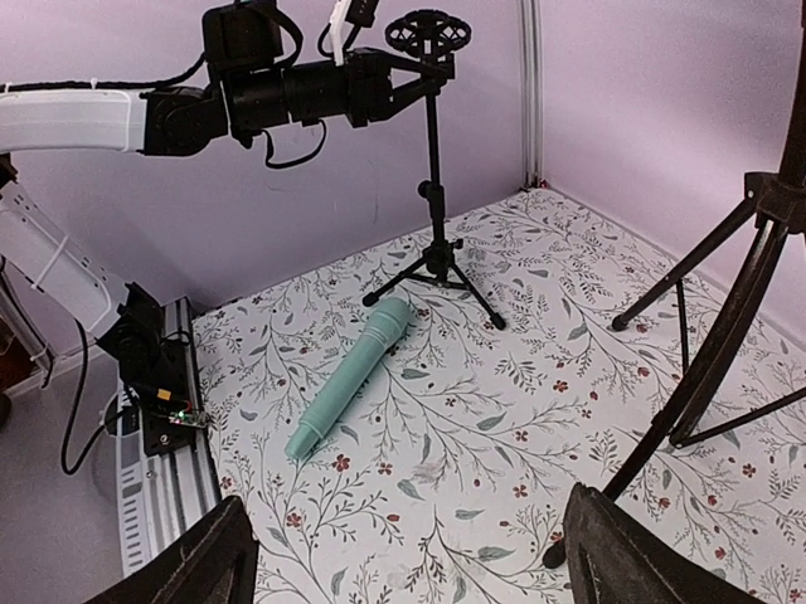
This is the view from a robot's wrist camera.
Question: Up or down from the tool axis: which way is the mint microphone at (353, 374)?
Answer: Down.

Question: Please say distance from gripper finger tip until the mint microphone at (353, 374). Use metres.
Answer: Approximately 0.380 metres.

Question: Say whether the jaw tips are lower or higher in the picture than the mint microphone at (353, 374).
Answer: Lower.

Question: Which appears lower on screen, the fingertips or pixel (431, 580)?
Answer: Pixel (431, 580).

